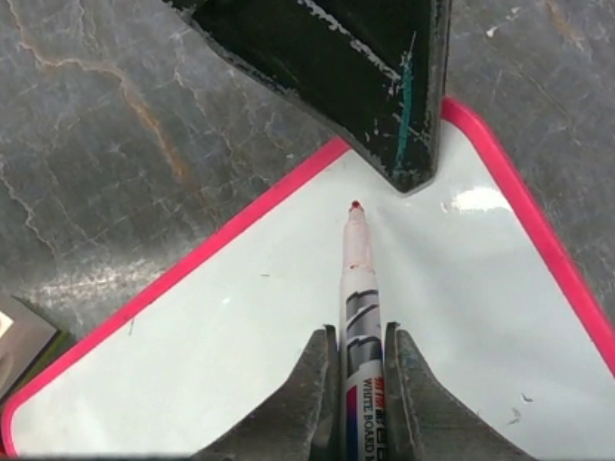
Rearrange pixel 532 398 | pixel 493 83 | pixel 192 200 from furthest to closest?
pixel 493 83 > pixel 192 200 > pixel 532 398

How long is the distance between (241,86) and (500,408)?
0.271m

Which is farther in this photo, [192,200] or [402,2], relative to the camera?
[192,200]

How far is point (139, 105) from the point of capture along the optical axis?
1.280 feet

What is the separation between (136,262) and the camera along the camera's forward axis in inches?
14.55

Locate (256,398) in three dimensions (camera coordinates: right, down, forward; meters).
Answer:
(-0.018, 0.061, 0.232)

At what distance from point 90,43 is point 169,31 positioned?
4.5 cm

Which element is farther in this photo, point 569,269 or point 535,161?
point 535,161

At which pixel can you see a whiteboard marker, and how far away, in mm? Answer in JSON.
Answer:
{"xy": [361, 312], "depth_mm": 150}

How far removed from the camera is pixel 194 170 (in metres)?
0.383

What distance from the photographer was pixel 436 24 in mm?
153

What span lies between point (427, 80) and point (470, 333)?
75 millimetres

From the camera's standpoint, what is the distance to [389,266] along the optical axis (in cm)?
19.7

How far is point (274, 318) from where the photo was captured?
8.77 inches

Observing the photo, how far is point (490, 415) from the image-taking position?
0.613ft

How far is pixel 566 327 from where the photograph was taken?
0.172m

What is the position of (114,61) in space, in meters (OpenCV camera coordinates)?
(-0.112, -0.099, 0.395)

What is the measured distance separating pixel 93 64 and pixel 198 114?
6.7 cm
